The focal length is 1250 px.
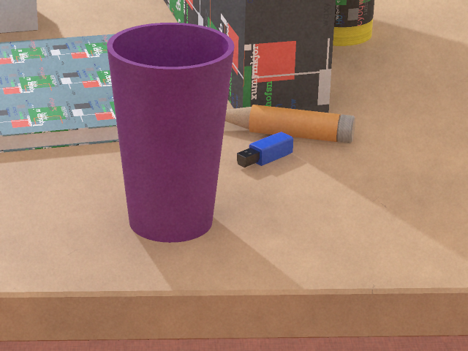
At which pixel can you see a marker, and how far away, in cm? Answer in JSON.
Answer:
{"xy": [294, 123], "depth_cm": 78.4}

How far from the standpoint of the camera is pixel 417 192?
73.1 cm

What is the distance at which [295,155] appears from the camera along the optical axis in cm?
77.2

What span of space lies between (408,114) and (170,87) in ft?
0.84

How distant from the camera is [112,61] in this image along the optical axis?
63.3cm

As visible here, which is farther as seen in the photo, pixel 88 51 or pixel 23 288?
pixel 88 51

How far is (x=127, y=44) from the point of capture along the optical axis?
26.14 inches

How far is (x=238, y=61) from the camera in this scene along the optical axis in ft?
2.64

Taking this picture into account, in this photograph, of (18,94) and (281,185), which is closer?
(281,185)

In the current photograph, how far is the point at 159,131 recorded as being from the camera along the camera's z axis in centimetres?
63.6

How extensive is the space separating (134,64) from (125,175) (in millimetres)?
73

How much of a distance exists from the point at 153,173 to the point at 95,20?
1.155 feet

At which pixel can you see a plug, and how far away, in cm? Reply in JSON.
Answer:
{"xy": [266, 150], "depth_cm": 75.4}

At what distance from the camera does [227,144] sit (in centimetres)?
78.3

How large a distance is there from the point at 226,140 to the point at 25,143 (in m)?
0.12

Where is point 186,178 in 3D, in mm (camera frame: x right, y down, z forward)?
(-25, 1, 653)

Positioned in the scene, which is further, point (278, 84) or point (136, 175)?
point (278, 84)

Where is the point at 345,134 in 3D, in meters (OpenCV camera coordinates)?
(0.070, -0.026, 0.779)

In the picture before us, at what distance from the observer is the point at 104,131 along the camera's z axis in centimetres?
77.9
